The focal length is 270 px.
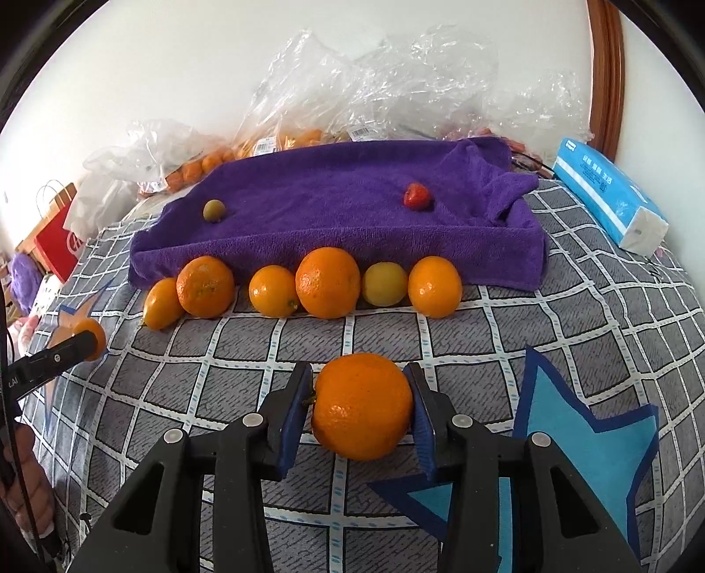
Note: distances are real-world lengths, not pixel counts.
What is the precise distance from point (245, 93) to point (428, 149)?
37.3cm

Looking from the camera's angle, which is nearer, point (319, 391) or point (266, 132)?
point (319, 391)

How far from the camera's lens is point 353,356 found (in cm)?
10.5

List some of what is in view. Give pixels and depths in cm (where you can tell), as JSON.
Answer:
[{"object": "small green fruit", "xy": [213, 210], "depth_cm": 24.3}, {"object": "purple towel", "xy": [334, 207], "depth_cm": 24.0}, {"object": "blue star", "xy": [586, 444]}, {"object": "blue tissue pack", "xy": [612, 193]}, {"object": "small red fruit", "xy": [416, 196], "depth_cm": 21.3}]

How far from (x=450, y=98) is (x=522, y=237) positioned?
244 millimetres

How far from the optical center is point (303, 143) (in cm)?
35.2

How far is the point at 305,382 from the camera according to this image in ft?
0.326

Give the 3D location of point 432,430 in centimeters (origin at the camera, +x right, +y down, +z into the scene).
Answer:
(2.2, 3.9, 7.3)

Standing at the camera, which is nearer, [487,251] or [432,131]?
[487,251]

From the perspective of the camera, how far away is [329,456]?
10.3 centimetres

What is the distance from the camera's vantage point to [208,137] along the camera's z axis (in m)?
0.360

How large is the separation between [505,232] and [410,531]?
0.530 ft

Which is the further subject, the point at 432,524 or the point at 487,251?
the point at 487,251

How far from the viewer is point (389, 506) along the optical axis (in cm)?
8.3

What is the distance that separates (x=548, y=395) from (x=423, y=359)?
0.236 ft

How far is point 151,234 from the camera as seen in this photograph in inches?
7.66

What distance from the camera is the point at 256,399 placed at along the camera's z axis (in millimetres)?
125

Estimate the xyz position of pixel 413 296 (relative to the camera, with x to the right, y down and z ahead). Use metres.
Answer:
(0.030, -0.002, 0.146)
